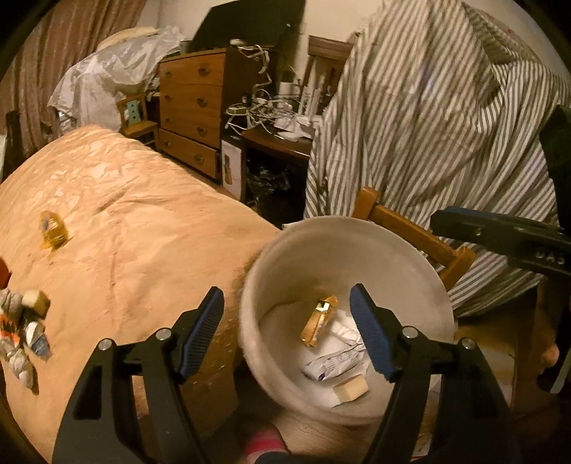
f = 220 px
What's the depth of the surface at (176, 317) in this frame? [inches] 7.6 in.
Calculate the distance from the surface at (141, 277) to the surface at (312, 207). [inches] 25.2 in.
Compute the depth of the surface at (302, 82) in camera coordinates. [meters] 1.022 m.
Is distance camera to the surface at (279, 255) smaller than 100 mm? No.
